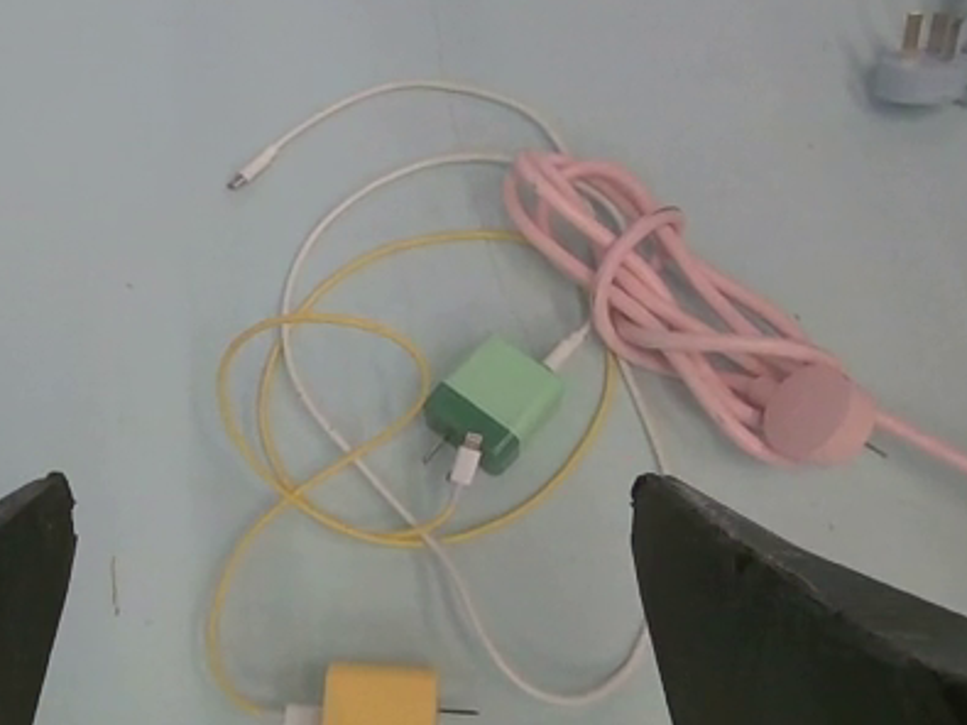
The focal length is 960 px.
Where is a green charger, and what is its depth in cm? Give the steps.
Pixel: (503, 390)
Opposite edges: (453, 371), (535, 433)
Size in the image = √((535 - 453)² + (433 - 371)²) = 103 px
Actual size ≈ 4.1 cm
Depth = focal length · actual size / size in the image = 960 · 4.1 / 103 = 38.2 cm
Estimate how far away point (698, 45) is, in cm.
47.1
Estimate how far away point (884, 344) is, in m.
0.400
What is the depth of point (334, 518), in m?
0.406
